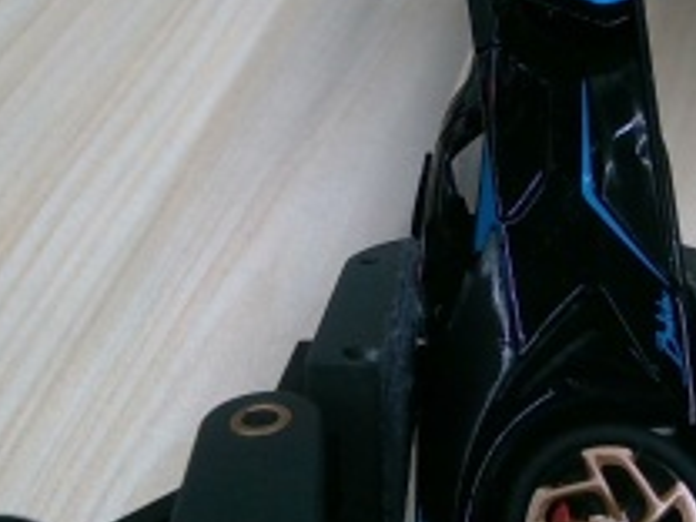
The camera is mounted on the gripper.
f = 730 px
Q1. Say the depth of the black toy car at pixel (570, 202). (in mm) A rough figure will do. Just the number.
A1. 85

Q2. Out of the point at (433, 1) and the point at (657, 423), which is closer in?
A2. point at (657, 423)

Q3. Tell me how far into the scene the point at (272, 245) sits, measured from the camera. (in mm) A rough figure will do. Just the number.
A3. 162

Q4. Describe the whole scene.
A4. A dark gripper is at the bottom of the view, against a glossy black toy car with blue markings. The car has a wheel with copper-coloured spokes. Behind them is a pale surface with streaky wood-like grain.

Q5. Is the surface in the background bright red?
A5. No, it is a pale, light-toned surface with a wood-like grain.

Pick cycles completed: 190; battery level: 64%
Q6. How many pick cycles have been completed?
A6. 190 cycles

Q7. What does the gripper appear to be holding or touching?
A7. It appears to be gripping a shiny black toy car with blue accents.

